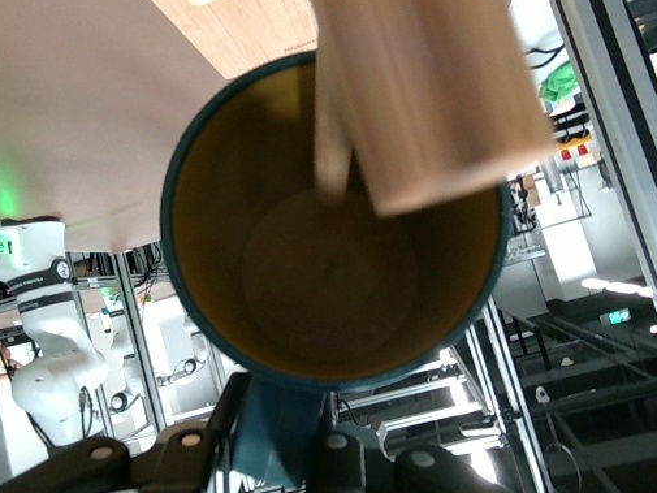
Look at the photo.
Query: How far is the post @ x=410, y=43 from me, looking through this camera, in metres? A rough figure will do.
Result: Approx. 0.06 m
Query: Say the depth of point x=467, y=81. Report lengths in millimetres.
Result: Approx. 61 mm
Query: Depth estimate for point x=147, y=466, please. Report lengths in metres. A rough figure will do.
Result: Approx. 0.11 m
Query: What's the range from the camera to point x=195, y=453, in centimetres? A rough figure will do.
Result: Approx. 11 cm
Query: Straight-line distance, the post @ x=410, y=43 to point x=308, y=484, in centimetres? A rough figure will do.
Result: Approx. 8 cm
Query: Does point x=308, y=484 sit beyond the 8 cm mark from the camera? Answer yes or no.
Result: Yes
